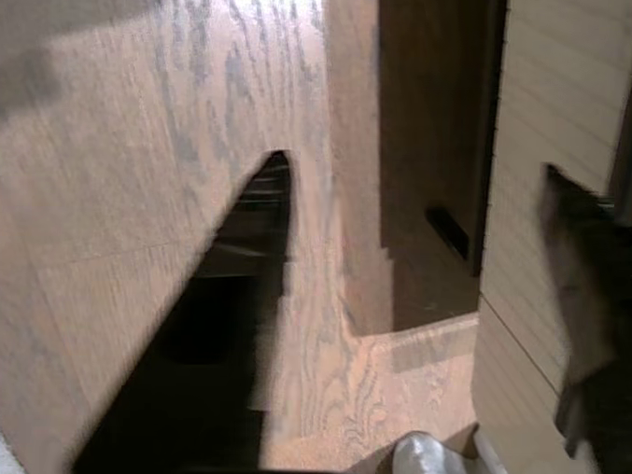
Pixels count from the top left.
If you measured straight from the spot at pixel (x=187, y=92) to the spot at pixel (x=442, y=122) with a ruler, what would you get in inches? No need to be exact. 9in
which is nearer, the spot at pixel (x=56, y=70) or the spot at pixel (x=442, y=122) the spot at pixel (x=56, y=70)
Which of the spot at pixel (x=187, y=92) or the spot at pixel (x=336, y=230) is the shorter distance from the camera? the spot at pixel (x=187, y=92)
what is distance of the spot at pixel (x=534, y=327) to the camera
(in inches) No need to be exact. 17in
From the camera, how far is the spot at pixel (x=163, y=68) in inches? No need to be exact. 18in
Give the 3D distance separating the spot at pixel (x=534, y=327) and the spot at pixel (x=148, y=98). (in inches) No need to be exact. 13in
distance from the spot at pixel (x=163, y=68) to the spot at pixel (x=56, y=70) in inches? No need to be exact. 3in
